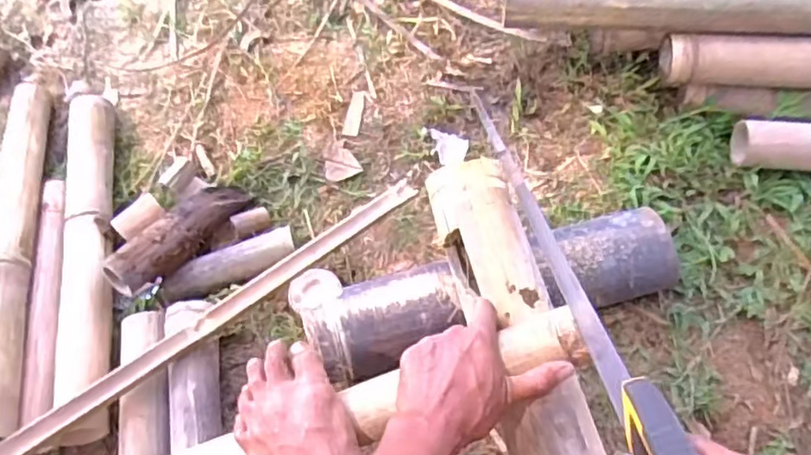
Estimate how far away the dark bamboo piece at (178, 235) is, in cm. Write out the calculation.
Endpoints: (107, 280), (246, 192)
Real size: about 22.0 cm
Size in the image = sqrt((246 - 107)^2 + (280 - 192)^2) = 165 px
Focal length: about 620 px
Distance from the camera = focal length * real size / size in the image = 620 * 22.0 / 165 = 82.7 cm
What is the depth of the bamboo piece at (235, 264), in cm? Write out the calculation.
Endpoints: (162, 291), (293, 242)
Real size: about 18.8 cm
Size in the image = sqrt((293 - 162)^2 + (291 - 242)^2) = 140 px
Distance from the camera = focal length * real size / size in the image = 620 * 18.8 / 140 = 83.3 cm
